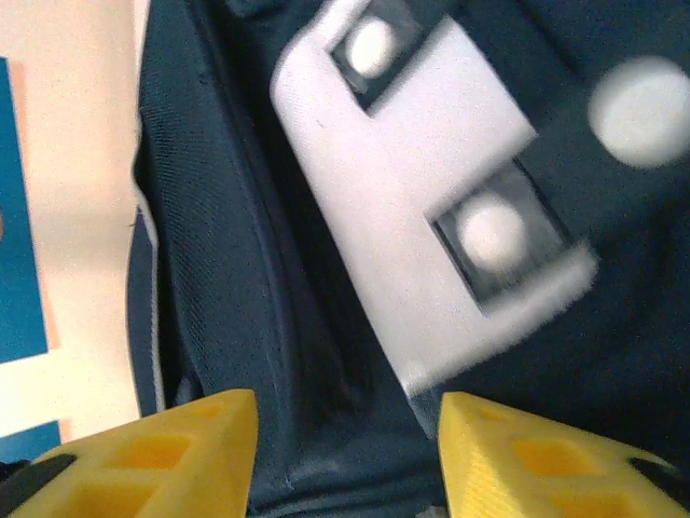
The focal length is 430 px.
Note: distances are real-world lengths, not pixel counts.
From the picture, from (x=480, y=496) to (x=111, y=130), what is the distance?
0.68 meters

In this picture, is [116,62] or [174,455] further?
[116,62]

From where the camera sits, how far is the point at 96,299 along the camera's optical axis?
0.67m

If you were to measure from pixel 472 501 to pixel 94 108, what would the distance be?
0.68m

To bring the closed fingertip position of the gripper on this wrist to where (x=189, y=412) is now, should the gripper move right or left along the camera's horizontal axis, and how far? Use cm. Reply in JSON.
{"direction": "left", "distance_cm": 3.0}

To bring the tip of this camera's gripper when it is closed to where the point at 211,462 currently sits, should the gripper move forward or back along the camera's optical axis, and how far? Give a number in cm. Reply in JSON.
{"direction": "back", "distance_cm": 2.8}

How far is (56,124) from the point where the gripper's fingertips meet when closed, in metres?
0.65

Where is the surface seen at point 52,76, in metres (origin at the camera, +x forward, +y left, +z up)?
(0.548, 0.380, 0.239)

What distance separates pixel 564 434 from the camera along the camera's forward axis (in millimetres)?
71

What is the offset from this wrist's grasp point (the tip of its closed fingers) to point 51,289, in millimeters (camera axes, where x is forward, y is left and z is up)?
(526, 432, -12)

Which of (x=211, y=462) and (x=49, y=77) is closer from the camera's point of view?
(x=211, y=462)

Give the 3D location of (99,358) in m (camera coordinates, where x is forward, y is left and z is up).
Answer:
(0.698, 0.404, -0.165)

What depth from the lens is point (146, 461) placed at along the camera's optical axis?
0.07m

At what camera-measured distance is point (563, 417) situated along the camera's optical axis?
3.49 inches

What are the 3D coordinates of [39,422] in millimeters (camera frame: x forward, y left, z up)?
(668, 484, -260)

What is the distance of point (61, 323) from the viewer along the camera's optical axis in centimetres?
64.3

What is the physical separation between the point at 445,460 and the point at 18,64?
673 mm

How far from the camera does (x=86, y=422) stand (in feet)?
2.37

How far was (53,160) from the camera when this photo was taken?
576mm

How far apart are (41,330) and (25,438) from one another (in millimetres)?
185

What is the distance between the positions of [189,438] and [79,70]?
2.155ft

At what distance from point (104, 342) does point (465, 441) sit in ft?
2.47

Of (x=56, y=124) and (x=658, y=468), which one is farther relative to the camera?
(x=56, y=124)

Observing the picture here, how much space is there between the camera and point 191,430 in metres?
0.07

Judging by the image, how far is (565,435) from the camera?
0.07 meters
